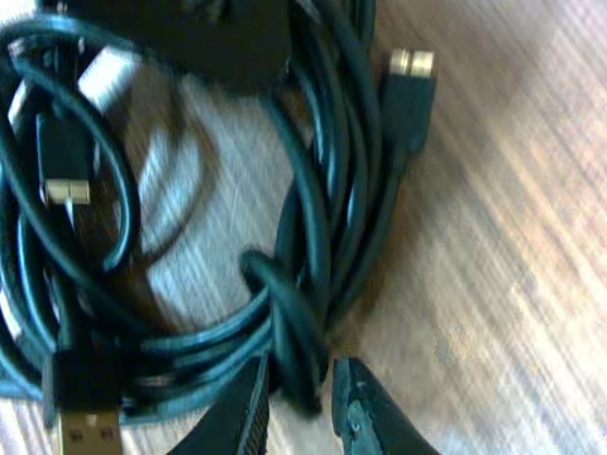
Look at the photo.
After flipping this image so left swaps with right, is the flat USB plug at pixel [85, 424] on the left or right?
right

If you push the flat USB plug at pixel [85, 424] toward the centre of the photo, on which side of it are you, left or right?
left

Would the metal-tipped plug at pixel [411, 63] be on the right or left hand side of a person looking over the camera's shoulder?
right

